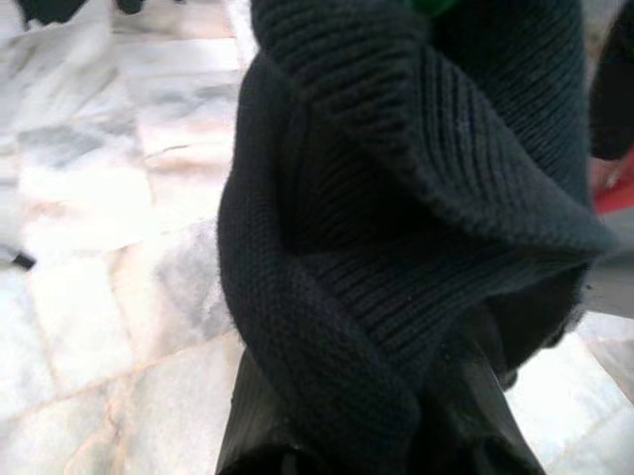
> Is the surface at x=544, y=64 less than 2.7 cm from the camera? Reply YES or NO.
NO
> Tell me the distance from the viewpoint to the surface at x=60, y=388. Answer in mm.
Somewhere near 702 mm.
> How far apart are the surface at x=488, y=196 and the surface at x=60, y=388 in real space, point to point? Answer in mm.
844 mm
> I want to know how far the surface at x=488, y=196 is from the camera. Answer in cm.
Roughly 6.5 cm from the viewpoint.
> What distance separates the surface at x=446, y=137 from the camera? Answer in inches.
The camera is 2.6 in from the surface at x=446, y=137.
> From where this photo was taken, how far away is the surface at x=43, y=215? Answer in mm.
About 813 mm.
